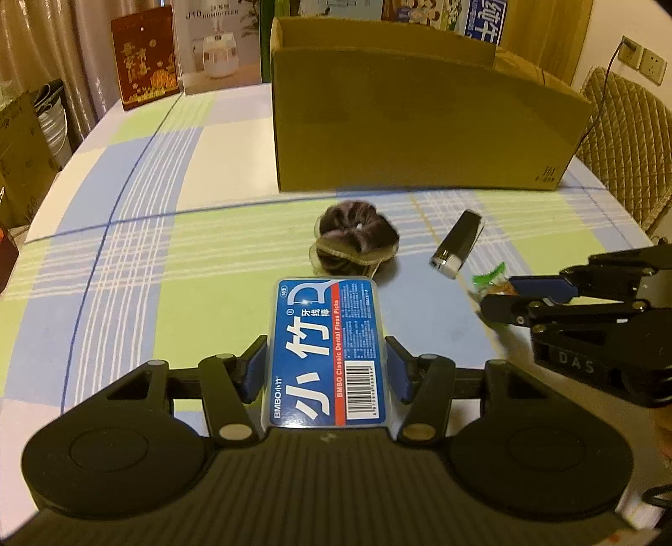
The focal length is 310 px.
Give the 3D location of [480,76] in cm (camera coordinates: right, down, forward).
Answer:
(12.1, -15.1, 19.4)

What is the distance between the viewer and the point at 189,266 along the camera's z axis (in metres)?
0.217

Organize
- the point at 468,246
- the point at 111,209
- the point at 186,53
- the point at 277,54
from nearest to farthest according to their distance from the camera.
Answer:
the point at 277,54
the point at 468,246
the point at 111,209
the point at 186,53

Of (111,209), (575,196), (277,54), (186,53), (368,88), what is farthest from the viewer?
(186,53)

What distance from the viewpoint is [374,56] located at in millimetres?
180

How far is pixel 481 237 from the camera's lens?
25.2 centimetres

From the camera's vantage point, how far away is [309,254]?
22.9 cm

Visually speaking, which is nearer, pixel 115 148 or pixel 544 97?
pixel 544 97

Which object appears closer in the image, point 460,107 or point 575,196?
point 460,107

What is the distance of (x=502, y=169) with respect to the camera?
0.910ft

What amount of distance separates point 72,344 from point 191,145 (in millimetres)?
258

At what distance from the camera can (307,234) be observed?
242mm

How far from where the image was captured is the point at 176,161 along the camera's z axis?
11.94 inches

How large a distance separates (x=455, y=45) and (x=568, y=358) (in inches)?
17.17

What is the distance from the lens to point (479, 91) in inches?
8.09

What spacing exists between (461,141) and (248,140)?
23.1 cm

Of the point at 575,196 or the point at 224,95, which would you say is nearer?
the point at 575,196

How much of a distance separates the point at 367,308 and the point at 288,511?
0.367 feet

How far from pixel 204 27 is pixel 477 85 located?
409 millimetres

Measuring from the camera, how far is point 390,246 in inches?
7.60

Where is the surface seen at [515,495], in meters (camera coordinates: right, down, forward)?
(0.032, 0.039, 0.036)

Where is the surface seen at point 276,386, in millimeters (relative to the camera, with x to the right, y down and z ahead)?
(-21, 49, 121)

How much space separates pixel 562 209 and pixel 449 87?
0.216m
